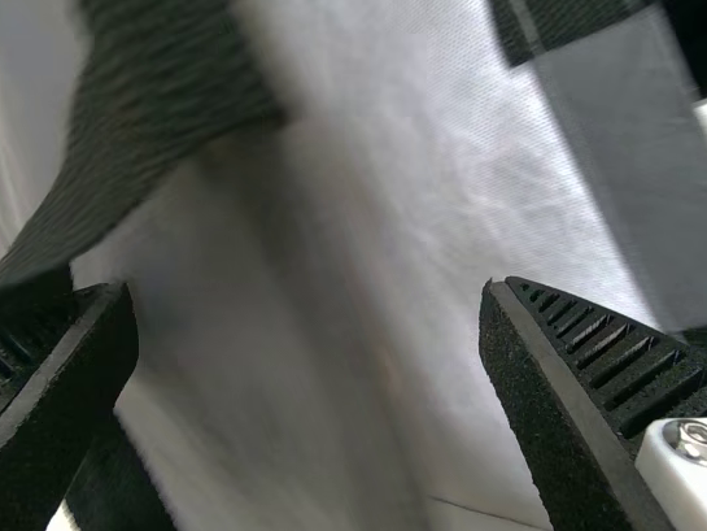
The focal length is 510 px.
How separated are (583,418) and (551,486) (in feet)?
0.048

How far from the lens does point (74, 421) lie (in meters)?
0.086

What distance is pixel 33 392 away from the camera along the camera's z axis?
0.076m

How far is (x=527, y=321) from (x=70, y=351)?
0.082 m

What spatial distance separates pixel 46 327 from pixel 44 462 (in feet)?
0.086

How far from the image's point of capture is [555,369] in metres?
0.083

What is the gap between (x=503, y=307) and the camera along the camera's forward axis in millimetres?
102

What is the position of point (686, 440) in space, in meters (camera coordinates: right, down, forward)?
(0.040, 0.021, 0.061)

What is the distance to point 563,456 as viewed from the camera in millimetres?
75

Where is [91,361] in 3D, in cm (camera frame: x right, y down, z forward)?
(-4.9, 1.8, 9.3)

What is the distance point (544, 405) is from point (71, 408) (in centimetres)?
7.8

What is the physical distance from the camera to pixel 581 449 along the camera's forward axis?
0.069 metres

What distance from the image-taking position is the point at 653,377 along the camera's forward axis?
79mm

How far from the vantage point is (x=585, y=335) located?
92 millimetres
